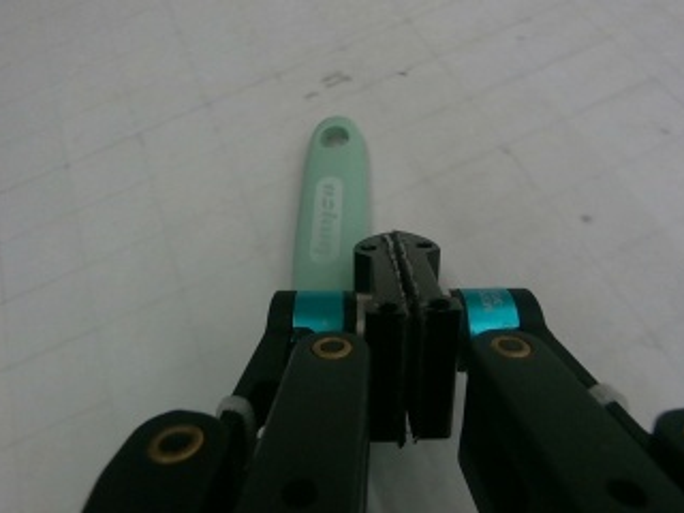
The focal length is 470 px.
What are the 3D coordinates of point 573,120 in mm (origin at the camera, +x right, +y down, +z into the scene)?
(63, -37, 124)

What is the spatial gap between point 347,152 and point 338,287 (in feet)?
0.148

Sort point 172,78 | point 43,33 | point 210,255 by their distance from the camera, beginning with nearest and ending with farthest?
point 210,255, point 172,78, point 43,33

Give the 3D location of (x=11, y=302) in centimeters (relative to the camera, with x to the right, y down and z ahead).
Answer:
(-8.9, 1.2, 12.4)

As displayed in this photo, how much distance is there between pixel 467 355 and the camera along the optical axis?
0.076m

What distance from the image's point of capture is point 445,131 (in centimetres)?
12.8

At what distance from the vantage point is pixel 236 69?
0.151 m

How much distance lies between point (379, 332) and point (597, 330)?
5.6cm

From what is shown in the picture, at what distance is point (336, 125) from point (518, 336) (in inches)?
3.25

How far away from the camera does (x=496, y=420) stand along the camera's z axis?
61 millimetres

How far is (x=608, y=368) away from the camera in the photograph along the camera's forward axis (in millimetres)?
97

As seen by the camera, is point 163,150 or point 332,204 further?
point 163,150

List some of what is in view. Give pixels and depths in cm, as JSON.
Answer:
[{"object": "mint-green flat tool handle", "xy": [334, 208], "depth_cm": 11.3}]

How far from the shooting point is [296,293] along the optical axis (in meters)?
0.084

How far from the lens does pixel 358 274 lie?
0.092 metres

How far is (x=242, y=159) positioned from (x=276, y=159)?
10mm

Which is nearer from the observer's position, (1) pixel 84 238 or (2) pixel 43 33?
(1) pixel 84 238

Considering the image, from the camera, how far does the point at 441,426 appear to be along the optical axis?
0.078m
